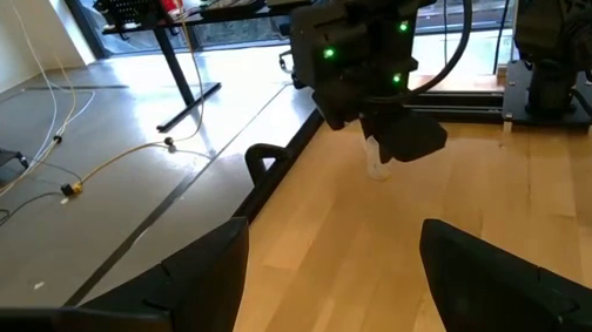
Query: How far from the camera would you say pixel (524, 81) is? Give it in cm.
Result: The depth is 63.3 centimetres.
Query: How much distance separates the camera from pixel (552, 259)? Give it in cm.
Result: It's roughly 38.5 centimetres from the lens.
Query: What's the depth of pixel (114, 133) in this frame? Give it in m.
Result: Roughly 3.098 metres.
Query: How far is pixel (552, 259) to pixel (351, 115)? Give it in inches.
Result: I'd say 10.2 inches.
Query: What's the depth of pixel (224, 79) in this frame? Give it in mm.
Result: Around 3577 millimetres.
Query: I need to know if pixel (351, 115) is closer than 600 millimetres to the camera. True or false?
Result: true
